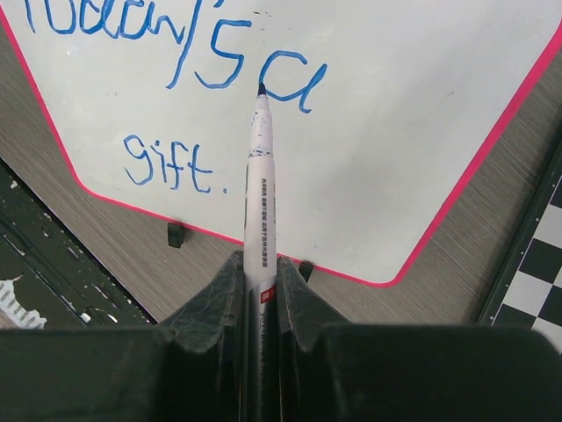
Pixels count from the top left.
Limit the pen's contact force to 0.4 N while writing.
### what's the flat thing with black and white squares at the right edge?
It's a checkerboard-patterned panel.

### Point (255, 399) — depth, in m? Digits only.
0.094

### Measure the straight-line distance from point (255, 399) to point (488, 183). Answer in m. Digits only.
0.384

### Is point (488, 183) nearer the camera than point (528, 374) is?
No

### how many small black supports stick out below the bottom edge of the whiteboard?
Two black supports stick out below it.

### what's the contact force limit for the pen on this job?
The contact force limit is 0.4 N.

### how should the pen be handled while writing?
Grip firmly, press the tip lightly.

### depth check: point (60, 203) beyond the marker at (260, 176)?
Yes

